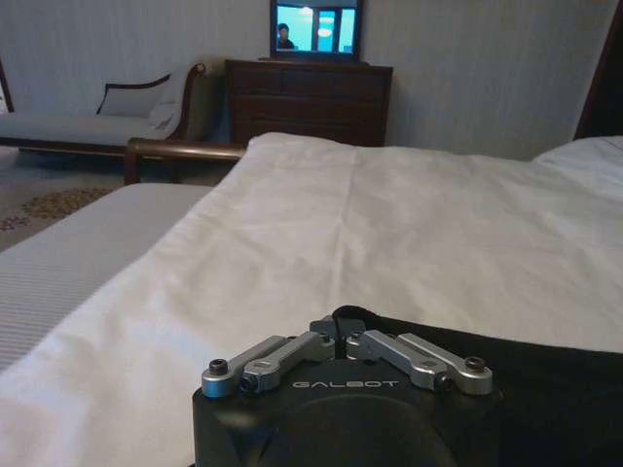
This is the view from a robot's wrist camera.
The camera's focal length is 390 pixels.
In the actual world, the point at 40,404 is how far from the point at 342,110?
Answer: 103.0 inches
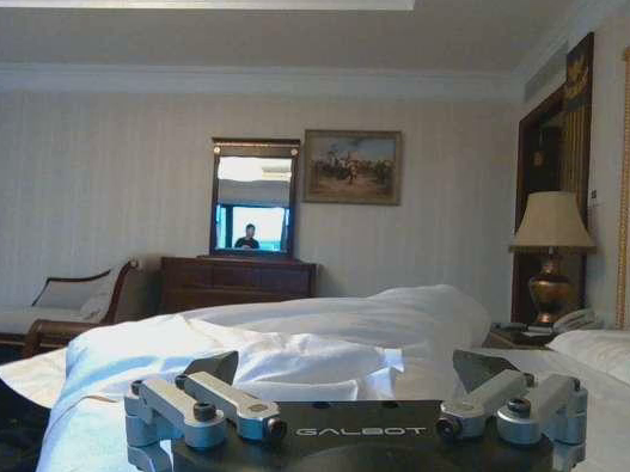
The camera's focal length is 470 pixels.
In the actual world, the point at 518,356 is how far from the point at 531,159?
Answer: 93.4 inches
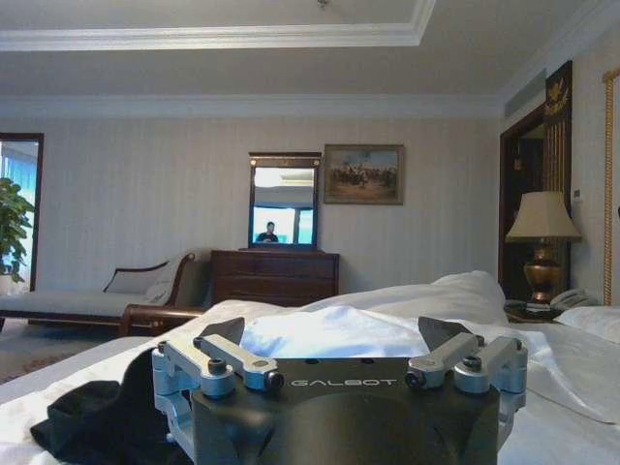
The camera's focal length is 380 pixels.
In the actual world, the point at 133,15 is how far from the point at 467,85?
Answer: 113.0 inches
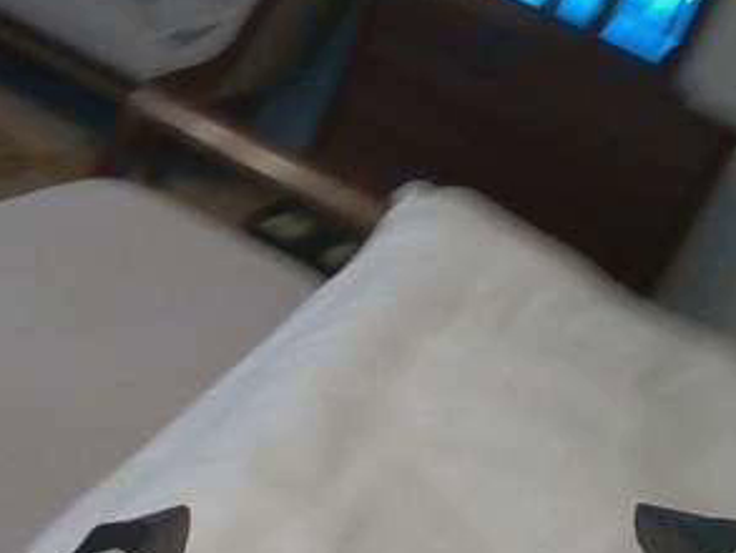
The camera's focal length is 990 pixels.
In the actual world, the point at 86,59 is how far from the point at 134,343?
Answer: 80.9 inches
